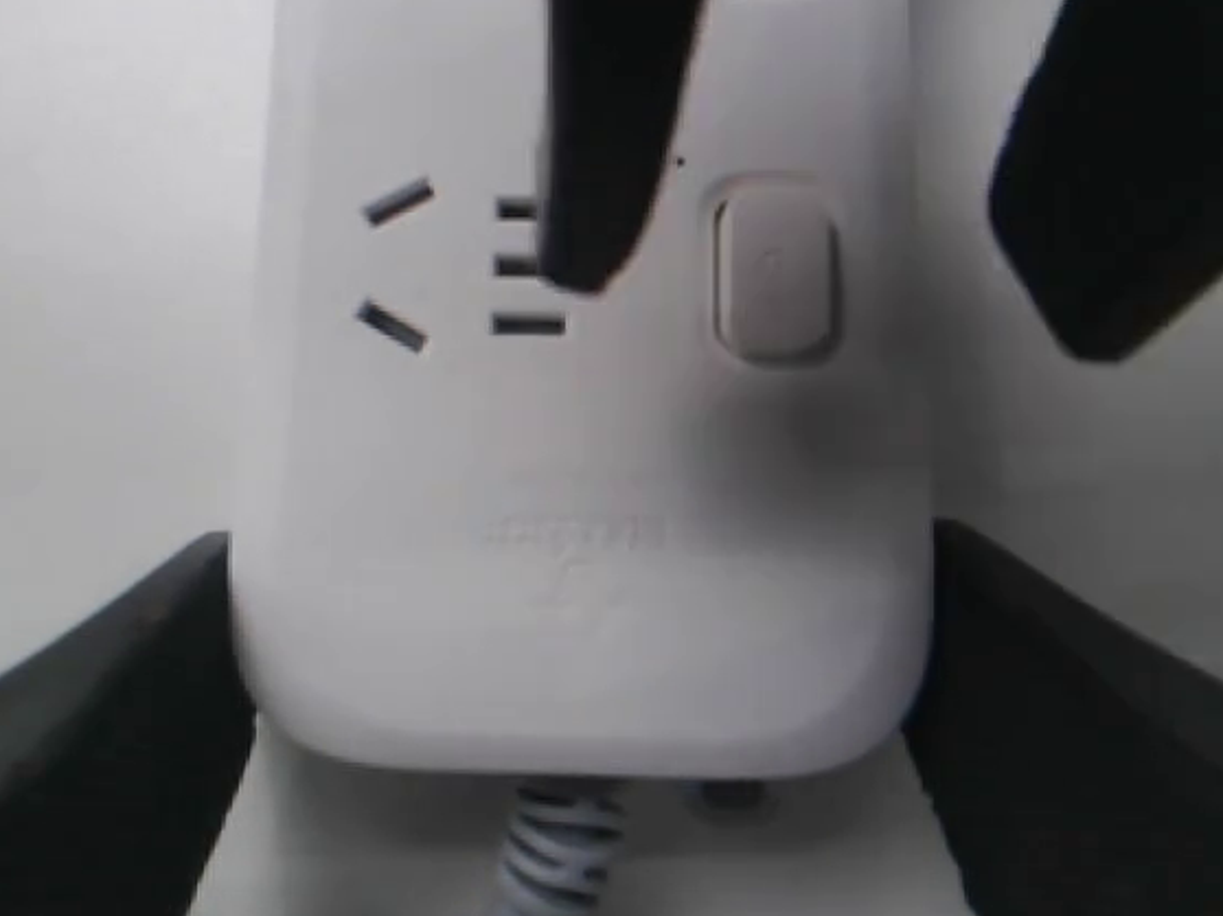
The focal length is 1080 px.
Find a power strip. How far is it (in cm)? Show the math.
Position in the image: (573, 520)
Edges: (259, 331), (906, 331)
Size in the image = 906 - 259 = 647 px
Physical size ≈ 6.6 cm
Depth = focal length * physical size / size in the image = 1080 * 6.6 / 647 = 11.0 cm
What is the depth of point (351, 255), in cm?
11.1
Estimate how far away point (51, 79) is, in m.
0.15
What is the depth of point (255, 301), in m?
0.11
